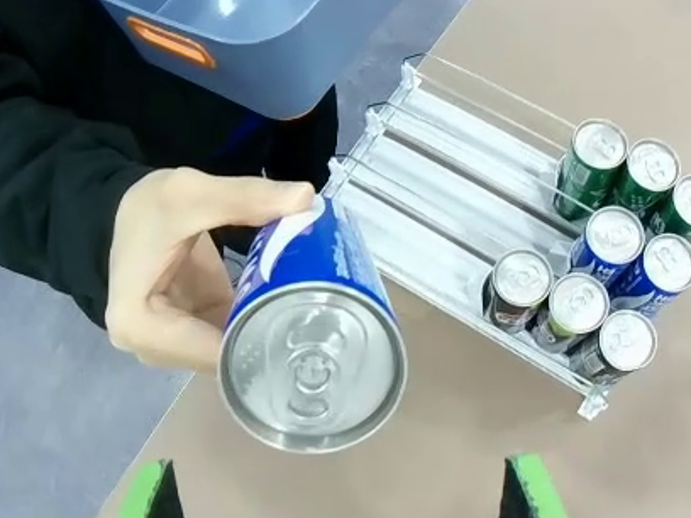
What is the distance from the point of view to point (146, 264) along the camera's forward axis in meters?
0.266

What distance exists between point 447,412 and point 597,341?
0.594 feet

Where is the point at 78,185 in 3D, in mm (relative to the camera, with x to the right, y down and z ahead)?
(-150, -42, 320)

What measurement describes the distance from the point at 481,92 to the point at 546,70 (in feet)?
0.294

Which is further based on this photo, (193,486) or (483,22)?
(483,22)

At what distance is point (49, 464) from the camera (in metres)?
1.529

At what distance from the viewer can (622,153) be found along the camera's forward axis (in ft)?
1.663

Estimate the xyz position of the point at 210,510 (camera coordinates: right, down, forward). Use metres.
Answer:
(-0.143, 0.265, 0.596)

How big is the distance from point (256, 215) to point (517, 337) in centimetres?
41.4

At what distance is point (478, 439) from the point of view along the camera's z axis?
0.583 metres

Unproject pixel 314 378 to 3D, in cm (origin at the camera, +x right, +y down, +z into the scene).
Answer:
(-1.0, 3.9, 19.6)

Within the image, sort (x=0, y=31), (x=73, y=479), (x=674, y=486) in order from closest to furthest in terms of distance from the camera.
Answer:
(x=0, y=31) → (x=674, y=486) → (x=73, y=479)

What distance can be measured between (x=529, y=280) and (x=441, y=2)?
1626 millimetres

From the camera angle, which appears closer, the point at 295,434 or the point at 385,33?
the point at 295,434

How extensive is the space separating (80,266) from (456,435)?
411 mm

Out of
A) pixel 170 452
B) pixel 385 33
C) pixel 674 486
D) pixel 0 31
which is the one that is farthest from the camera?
pixel 385 33

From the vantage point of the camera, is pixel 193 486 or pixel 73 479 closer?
pixel 193 486

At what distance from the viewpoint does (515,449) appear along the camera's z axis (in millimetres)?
575

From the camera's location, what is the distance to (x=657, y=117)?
2.169 ft

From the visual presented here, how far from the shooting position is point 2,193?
1.097 ft

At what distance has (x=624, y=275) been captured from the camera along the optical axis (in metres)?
0.521

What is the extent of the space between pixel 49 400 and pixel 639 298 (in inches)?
63.41

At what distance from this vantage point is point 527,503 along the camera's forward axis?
0.389 ft
